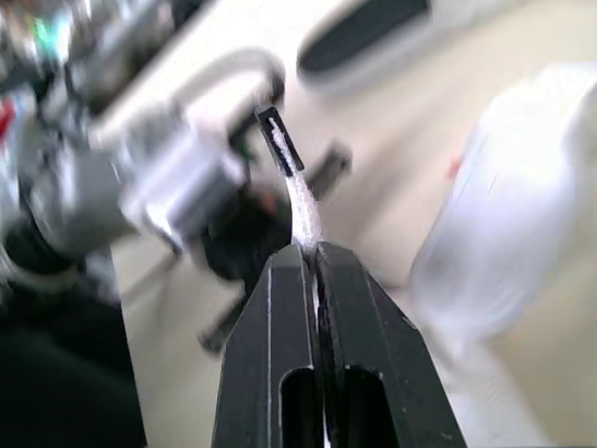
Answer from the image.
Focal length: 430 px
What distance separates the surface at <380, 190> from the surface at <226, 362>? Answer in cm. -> I'd say 23.0cm.
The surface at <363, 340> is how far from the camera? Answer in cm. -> I'd say 6.7cm.
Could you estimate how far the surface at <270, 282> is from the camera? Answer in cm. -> About 7.6cm from the camera.
